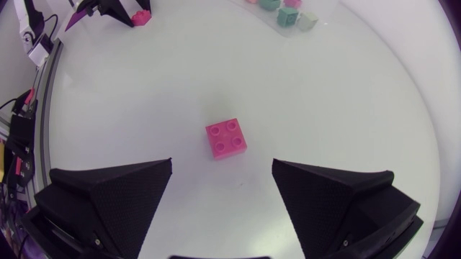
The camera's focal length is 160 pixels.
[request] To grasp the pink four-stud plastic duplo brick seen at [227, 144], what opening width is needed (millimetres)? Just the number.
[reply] 31
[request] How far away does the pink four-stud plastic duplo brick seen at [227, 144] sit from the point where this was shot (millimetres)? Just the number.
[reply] 147
